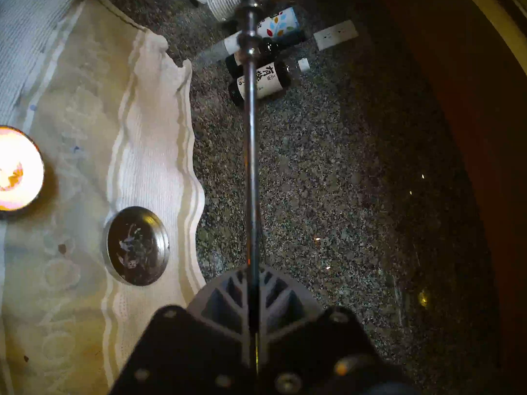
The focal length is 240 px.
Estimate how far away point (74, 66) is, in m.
0.208
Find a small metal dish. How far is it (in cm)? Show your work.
Pixel: (138, 242)
Endpoints: (136, 206), (137, 285)
Span in the image = √((137 − 136)² + (285 − 206)²) = 79 px
True span ≈ 8.3 cm
Depth = focal length × true span / span in the image = 240 × 8.3 / 79 = 25.2 cm
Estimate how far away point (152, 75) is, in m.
0.318
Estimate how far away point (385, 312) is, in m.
0.429
